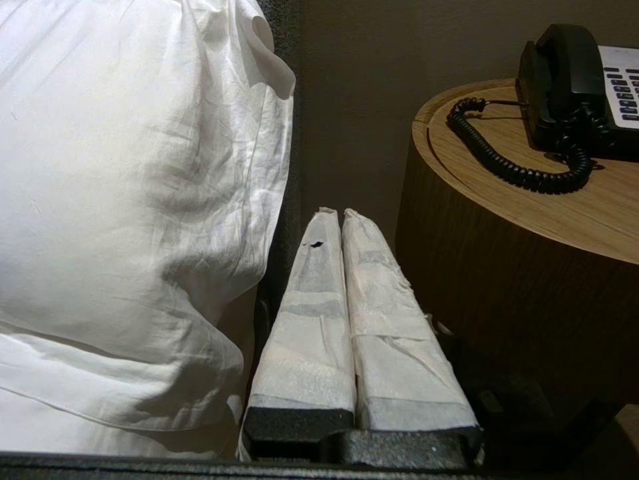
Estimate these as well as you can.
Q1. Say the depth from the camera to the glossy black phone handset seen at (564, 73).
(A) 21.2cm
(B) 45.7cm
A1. B

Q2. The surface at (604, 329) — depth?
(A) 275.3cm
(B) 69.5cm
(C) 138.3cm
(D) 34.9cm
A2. D

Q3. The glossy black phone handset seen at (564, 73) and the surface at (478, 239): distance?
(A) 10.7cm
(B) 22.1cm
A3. B

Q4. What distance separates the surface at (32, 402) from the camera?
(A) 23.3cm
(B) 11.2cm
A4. A

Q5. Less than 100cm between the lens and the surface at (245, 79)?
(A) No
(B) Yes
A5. B

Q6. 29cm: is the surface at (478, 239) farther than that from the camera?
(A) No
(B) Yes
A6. B

